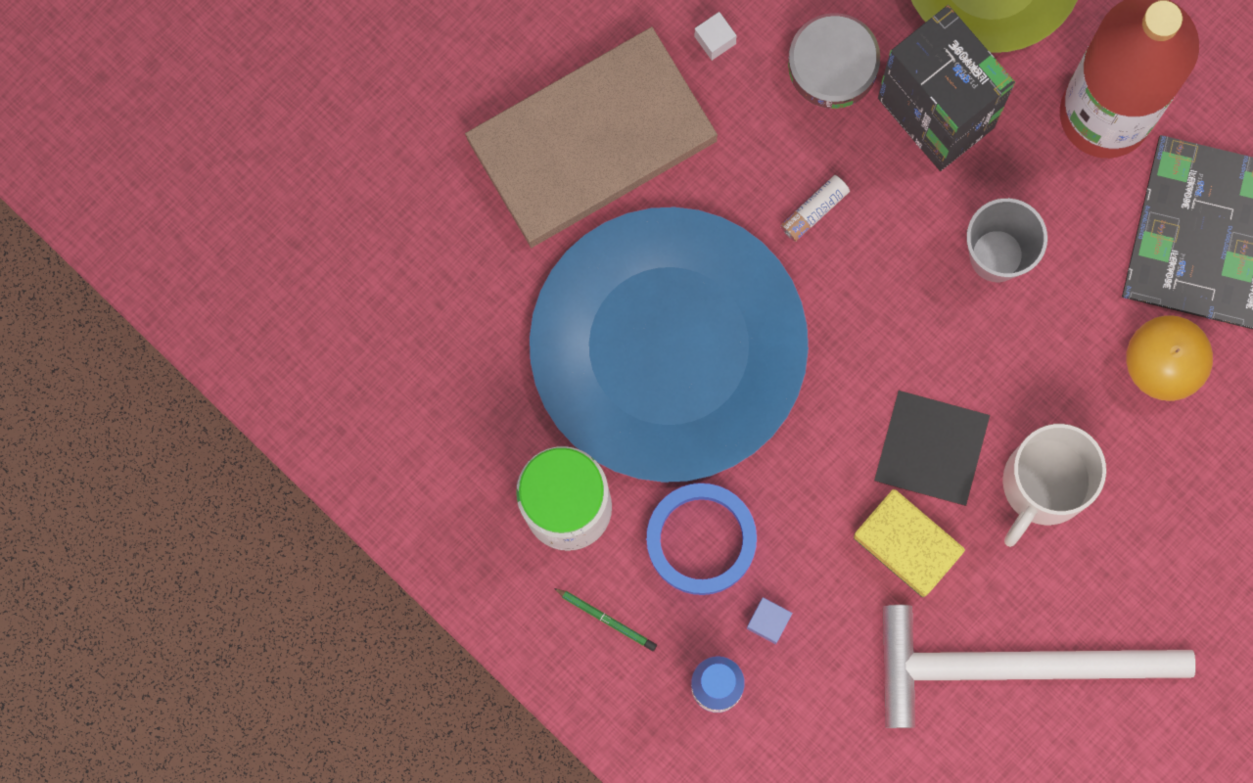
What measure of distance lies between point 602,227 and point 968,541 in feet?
1.465

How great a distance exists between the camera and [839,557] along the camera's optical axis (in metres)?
2.499

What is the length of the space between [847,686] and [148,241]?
774 millimetres

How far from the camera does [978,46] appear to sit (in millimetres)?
2396

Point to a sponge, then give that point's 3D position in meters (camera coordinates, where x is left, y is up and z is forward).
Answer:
[908, 543], at (-0.256, -0.138, 2.465)

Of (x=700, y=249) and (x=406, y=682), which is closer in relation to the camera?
(x=700, y=249)

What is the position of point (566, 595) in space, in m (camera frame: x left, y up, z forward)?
(0.055, -0.187, 2.491)

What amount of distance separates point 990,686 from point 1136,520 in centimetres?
20.4

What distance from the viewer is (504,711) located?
3363 mm

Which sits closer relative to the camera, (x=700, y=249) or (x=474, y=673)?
(x=700, y=249)

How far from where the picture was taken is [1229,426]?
98.77 inches

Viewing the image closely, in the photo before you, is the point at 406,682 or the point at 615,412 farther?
the point at 406,682

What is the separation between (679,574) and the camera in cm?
247.5

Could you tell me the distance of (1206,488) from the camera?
2.501m

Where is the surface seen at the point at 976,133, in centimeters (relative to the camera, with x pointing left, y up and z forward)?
(-32.2, 23.7, 249.8)

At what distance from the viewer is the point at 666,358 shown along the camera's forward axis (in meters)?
2.526

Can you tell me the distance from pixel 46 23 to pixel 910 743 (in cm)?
106.0

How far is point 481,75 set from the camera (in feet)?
8.447
